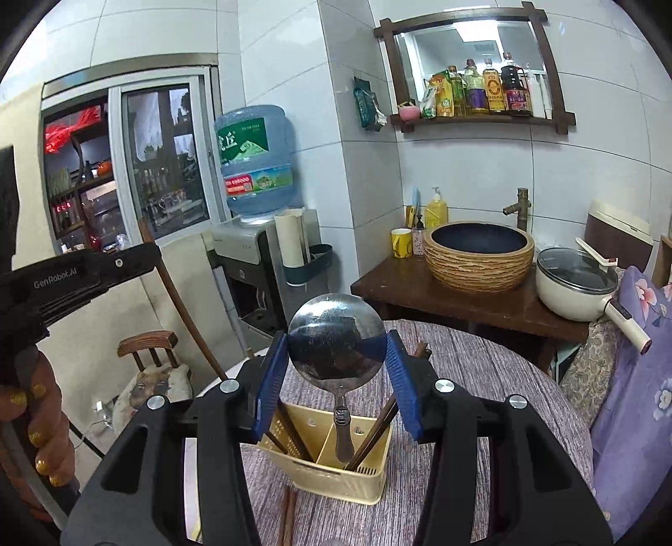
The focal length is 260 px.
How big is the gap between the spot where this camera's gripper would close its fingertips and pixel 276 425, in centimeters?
21.8

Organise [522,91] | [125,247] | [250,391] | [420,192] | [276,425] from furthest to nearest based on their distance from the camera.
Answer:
[420,192]
[125,247]
[522,91]
[276,425]
[250,391]

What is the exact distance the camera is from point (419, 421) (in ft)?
0.20

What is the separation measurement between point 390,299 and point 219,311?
727mm

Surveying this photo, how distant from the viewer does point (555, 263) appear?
20.76 inches

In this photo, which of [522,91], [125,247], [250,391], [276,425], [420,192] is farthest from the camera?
[420,192]

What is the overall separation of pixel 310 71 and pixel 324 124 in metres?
0.22

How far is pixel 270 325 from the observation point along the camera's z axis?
3.348ft

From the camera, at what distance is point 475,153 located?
0.84 metres

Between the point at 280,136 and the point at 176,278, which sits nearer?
the point at 280,136

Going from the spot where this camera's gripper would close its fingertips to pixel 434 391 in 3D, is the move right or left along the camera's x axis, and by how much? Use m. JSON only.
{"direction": "right", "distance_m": 0.029}

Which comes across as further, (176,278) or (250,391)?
(176,278)

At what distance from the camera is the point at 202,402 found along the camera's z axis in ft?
0.20

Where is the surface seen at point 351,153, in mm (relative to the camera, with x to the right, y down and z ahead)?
(49, -396, 811)

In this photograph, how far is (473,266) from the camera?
2.063ft

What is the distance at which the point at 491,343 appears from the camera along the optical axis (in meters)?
0.51

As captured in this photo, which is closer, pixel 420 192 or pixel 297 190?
pixel 297 190

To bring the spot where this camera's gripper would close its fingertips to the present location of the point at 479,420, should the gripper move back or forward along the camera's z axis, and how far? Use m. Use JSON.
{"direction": "back", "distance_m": 0.071}

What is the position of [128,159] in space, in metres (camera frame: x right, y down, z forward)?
(-0.783, -0.420, 0.665)

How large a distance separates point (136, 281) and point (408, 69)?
1385mm

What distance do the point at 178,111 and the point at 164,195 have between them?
37.4 cm

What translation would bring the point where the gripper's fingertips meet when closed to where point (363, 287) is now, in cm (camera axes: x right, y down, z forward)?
(8.8, 1.7, 74.6)

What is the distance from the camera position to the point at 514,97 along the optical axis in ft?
1.84

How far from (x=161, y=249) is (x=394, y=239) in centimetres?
93.0

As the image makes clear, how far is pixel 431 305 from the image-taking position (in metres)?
0.71

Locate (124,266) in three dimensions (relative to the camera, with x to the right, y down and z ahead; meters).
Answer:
(-0.132, -0.003, 0.121)

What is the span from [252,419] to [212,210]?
109.4 centimetres
